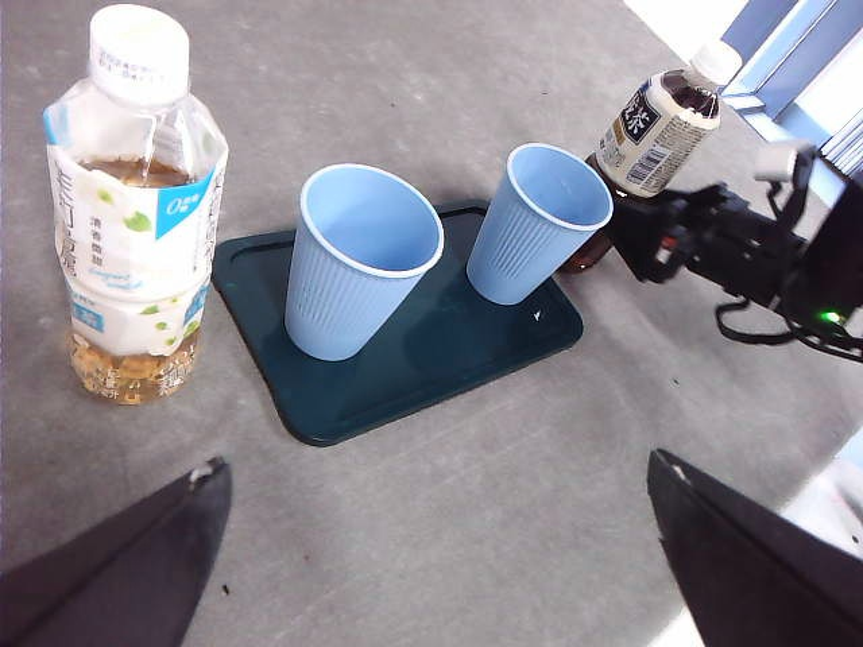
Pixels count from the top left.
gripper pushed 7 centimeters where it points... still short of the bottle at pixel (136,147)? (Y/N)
Y
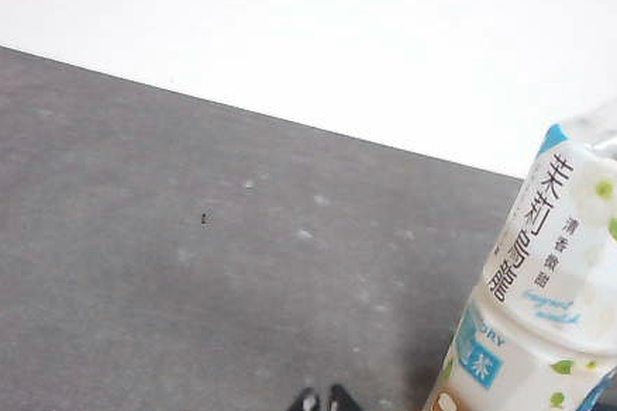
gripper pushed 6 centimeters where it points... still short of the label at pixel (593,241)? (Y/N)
Y
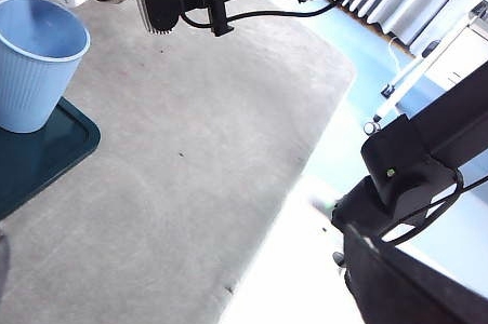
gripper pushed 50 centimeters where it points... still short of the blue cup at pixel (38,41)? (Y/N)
N
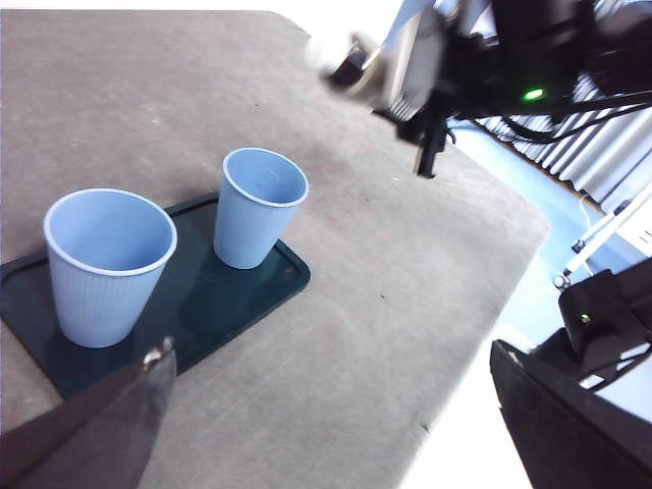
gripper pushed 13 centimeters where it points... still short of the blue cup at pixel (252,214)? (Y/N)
Y
